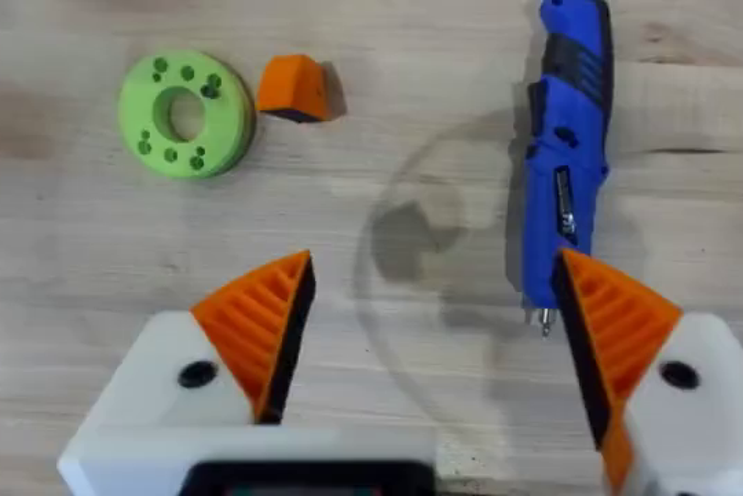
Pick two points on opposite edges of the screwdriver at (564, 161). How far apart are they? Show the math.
True span ≈ 5.2 cm
Opposite edges: (525, 159), (606, 164)
Span in pixels = √((606 - 525)² + (164 - 159)²) = 81 px
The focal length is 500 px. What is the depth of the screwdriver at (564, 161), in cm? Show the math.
Distance = focal length × true span / span in pixels = 500 × 5.2 / 81 = 32.1 cm
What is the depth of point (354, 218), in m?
0.37
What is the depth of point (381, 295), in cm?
38.1
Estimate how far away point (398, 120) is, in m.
0.36
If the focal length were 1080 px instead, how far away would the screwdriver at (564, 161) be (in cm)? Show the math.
Distance = focal length × true span / span in pixels = 1080 × 5.2 / 81 = 69.3 cm
